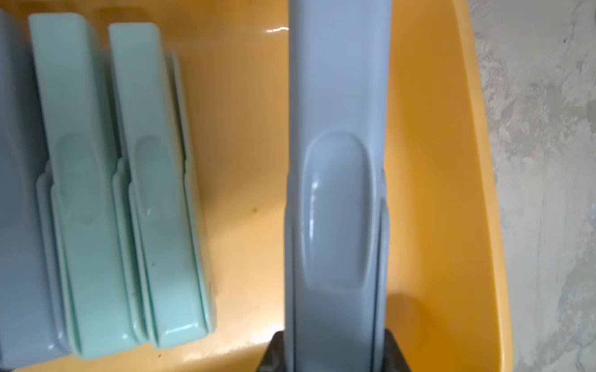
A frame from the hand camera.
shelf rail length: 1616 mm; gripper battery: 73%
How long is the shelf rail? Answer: 1616 mm
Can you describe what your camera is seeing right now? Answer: I see a yellow-orange plastic container on a grey, mottled surface, with two pale green plastic objects and a blue-grey one on the left, and another blue-grey one upright in front of me near the middle.
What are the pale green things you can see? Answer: Long plastic objects with oval recesses, possibly clips
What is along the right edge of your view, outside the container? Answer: It is a grey, mottled surface that looks like bare concrete.
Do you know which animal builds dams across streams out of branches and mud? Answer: Beavers build dams across streams out of branches and mud.
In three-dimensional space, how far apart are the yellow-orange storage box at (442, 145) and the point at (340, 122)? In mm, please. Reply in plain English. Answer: Approximately 126 millimetres.
